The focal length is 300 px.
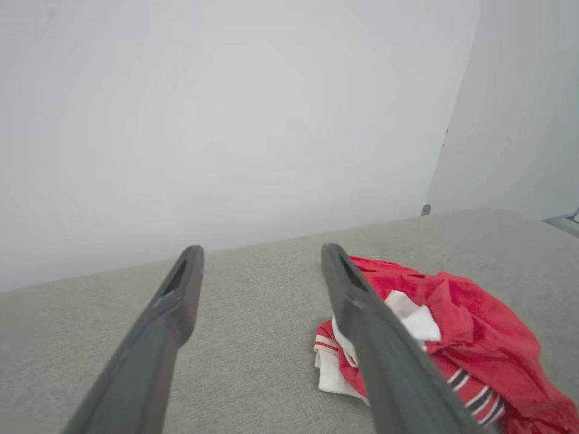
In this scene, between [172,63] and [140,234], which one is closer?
[172,63]

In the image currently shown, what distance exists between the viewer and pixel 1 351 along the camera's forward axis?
29.3cm

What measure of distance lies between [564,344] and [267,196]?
0.47 meters

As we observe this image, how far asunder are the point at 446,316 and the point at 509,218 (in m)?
0.49

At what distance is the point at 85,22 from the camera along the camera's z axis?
36.2 centimetres

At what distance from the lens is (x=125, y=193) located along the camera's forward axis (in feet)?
1.58

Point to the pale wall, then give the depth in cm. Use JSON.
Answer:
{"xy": [121, 120], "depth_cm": 43.2}

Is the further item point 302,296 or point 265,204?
point 265,204

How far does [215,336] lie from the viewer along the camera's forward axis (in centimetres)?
31.7

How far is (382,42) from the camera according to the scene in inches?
22.49

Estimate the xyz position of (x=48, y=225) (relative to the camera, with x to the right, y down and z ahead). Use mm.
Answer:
(-392, 14, 448)

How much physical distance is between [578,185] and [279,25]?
4.573ft

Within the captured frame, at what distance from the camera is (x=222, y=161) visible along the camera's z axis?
53.3 cm

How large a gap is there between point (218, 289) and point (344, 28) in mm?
495

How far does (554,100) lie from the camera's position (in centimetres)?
91.6

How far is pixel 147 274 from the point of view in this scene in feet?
1.33

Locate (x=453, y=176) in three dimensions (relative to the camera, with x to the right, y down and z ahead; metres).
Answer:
(0.459, -0.113, 0.862)

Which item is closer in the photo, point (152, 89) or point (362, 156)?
point (152, 89)
